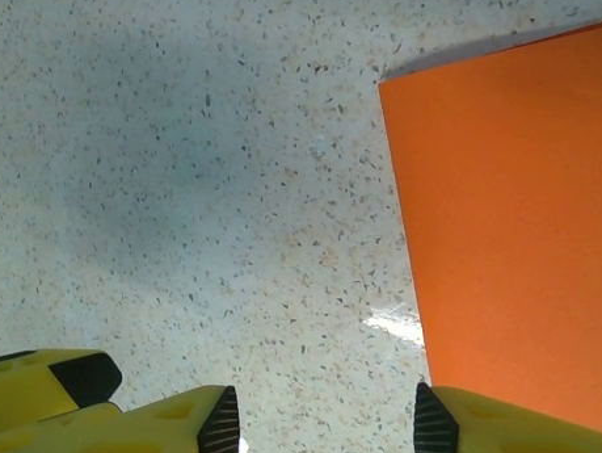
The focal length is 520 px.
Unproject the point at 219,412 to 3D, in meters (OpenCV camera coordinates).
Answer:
(-0.013, 0.029, 0.081)

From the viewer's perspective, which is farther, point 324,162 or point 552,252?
point 324,162

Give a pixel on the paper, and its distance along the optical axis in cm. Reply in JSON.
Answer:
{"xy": [559, 242], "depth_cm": 16.8}

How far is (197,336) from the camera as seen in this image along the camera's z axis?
28.5cm

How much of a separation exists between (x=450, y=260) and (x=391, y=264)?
25 mm

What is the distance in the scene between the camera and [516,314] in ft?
0.60

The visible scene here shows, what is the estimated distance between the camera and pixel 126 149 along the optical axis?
283mm

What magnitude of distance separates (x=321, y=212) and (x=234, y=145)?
5.4cm

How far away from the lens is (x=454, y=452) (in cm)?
6.8

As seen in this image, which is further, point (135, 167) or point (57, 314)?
point (57, 314)

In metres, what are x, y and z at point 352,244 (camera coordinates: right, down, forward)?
(0.022, 0.008, 0.215)

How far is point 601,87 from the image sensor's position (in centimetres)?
15.2

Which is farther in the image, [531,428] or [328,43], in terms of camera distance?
[328,43]

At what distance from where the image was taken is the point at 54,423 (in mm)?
150

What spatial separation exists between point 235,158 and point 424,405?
0.17m

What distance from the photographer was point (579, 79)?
0.15 metres

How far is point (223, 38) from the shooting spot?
9.02 inches

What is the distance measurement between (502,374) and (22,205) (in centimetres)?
32.4
